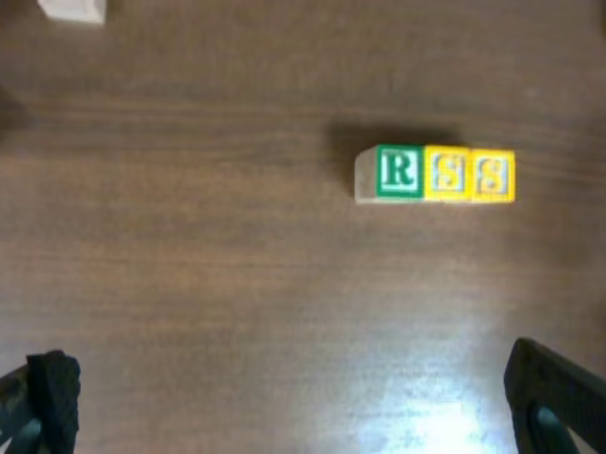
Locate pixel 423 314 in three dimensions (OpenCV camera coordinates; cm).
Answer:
(7.9, 5.8, 27.3)

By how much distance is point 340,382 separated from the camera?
0.26m

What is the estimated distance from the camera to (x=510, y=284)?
29.1cm

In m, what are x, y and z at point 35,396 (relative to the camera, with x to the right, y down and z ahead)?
(-0.052, 0.033, 0.076)

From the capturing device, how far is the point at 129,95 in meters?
0.23

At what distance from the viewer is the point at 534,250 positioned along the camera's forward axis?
29.7 cm

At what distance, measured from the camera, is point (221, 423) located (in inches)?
9.38

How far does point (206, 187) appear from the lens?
9.38 inches

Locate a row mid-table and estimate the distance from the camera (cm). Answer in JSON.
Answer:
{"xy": [434, 175], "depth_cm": 24.2}

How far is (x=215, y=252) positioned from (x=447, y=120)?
0.18 metres

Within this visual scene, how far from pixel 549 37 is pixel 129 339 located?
13.81 inches

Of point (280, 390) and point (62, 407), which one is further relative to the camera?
point (280, 390)

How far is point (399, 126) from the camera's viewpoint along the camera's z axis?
27.1 centimetres

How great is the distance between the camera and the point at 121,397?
0.22 meters

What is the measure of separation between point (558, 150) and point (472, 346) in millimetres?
154

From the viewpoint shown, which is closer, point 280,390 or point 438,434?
point 280,390

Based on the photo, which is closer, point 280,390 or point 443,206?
point 280,390

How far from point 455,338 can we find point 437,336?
14mm
